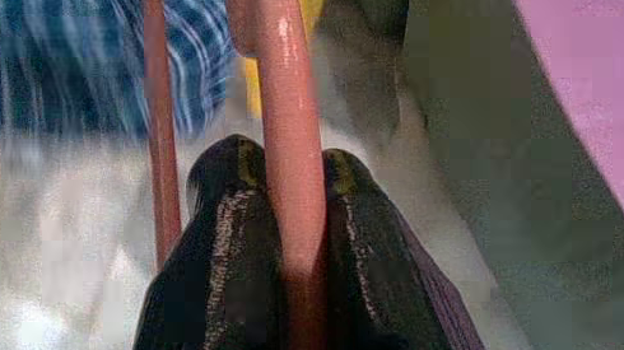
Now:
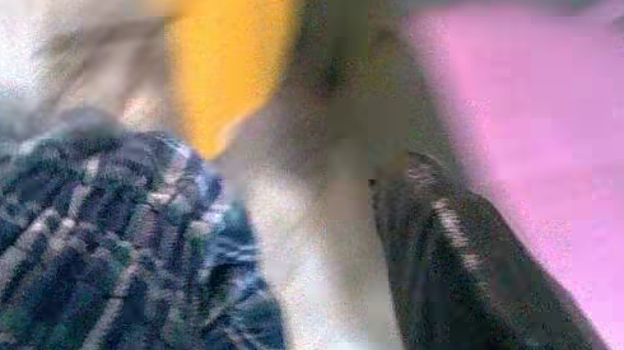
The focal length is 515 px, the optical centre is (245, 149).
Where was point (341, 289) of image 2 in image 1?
hidden
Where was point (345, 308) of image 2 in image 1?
hidden
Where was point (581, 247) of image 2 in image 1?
out of view
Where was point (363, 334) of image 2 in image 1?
hidden
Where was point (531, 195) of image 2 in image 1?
out of view
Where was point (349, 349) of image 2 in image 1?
hidden
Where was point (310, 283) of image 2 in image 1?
hidden
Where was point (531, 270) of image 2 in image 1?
on the gripper
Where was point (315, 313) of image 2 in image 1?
hidden
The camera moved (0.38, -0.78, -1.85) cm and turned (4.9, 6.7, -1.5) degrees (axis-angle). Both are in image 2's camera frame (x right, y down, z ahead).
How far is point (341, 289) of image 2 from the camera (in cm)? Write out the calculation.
In image 1: hidden, so can't triangulate
Depth by eye ≈ 85.3 cm
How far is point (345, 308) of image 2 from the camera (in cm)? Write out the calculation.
In image 1: hidden, so can't triangulate
Depth by eye ≈ 83.3 cm
